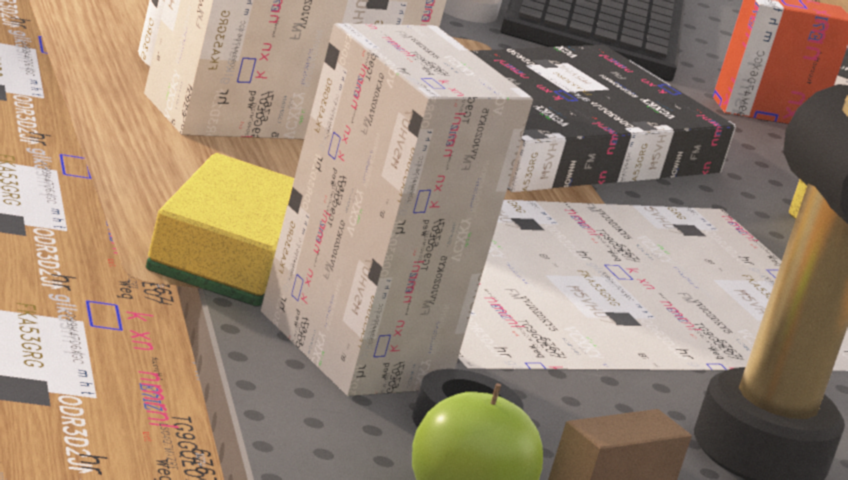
**Question:** Along the viewing direction, how far away is the sponge @ (x=222, y=229), in meters? Return JSON.
**Answer:** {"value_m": 1.39}

**Question:** Roughly how far is the book @ (x=605, y=120) from the sponge @ (x=222, y=229) in the actual scene, in meters? Return JSON.
**Answer:** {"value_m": 0.39}

**Question:** If you measured straight from the box @ (x=781, y=57) to pixel (x=691, y=43) with a ruler, what would you get, in meters? Return JSON.
**Answer:** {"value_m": 0.15}

